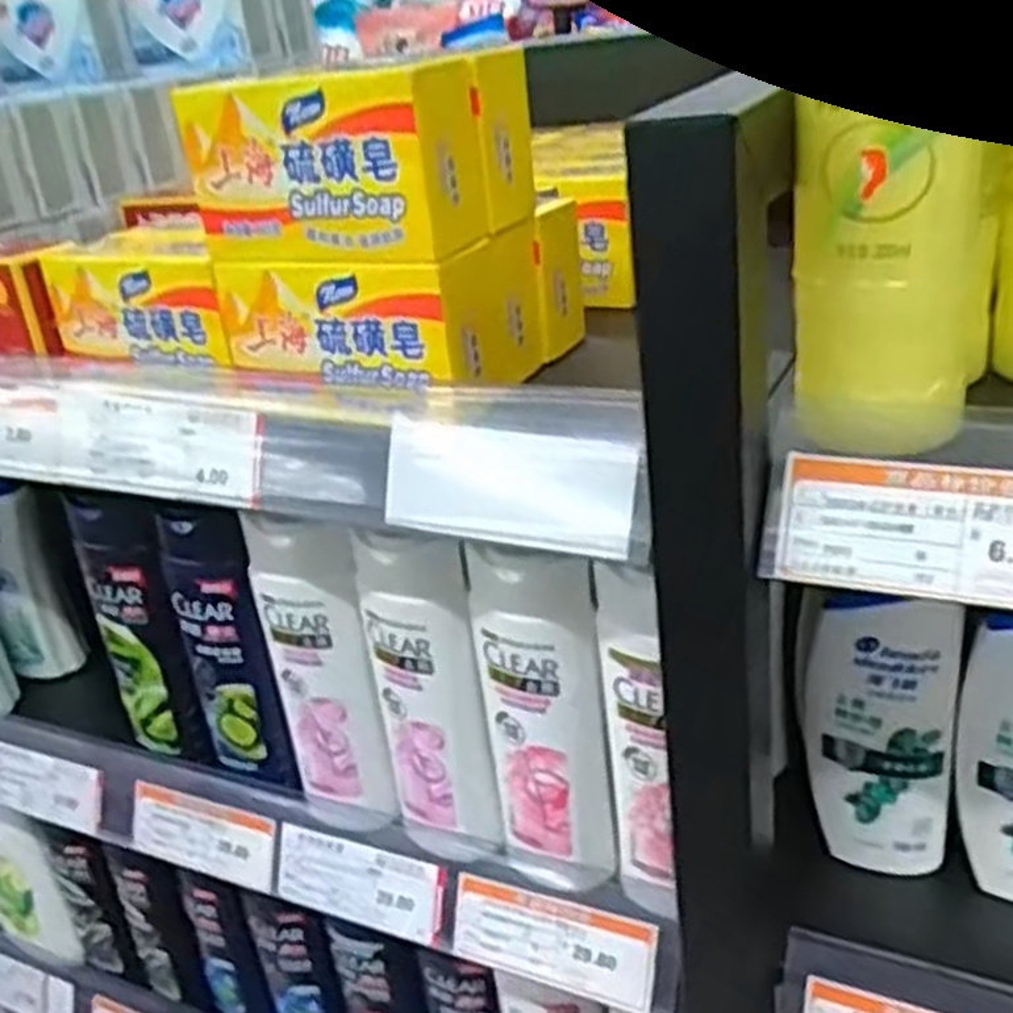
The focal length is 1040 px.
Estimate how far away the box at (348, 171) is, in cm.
37.4
